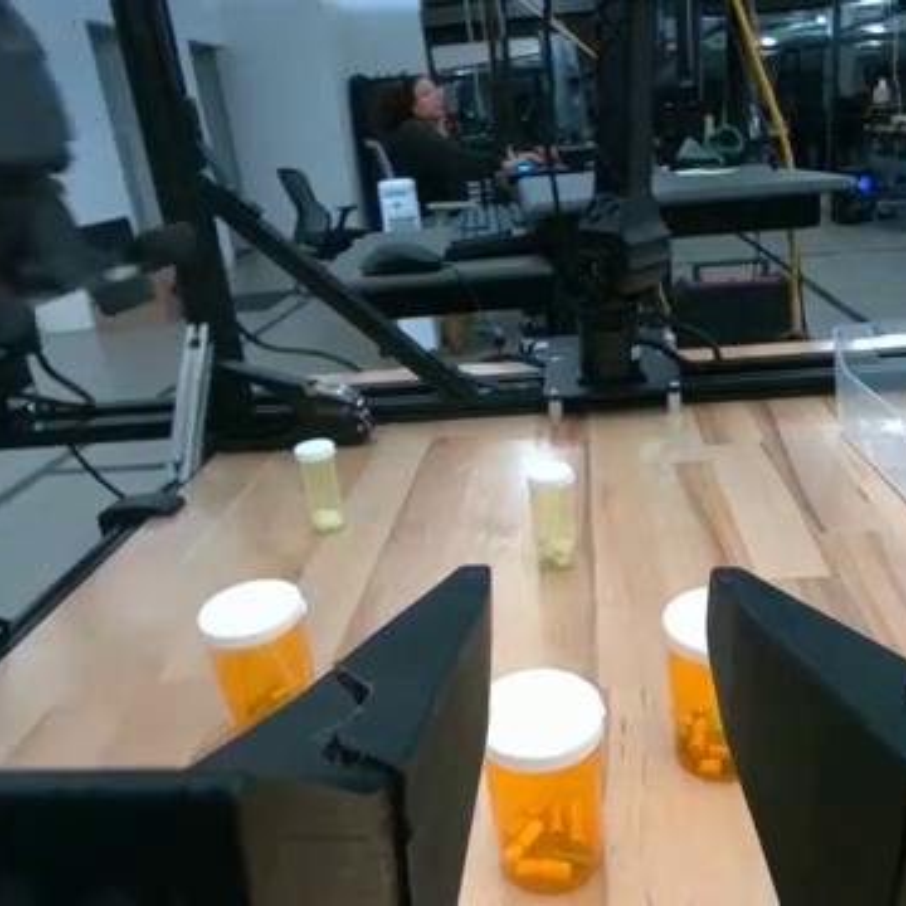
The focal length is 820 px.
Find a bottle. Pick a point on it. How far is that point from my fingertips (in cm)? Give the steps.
Where the fingertips would meet: pixel (614, 595), depth ≈ 10.9 cm
Bottle: pixel (318, 451), depth ≈ 56.2 cm
Forward = object depth - fingertip depth = 56.2 - 10.9 = 45.3 cm
Right of the fingertips ≈ -15.9 cm
Down from the fingertips ≈ -2.1 cm
Total distance = √(forward² + right² + down²) = √(45.3² + (-15.9)² + (-2.1)²) = 48.1 cm
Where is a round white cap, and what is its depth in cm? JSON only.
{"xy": [685, 612], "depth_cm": 31.4}
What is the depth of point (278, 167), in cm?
453.1
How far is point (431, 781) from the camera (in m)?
0.068
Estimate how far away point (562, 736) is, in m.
0.258
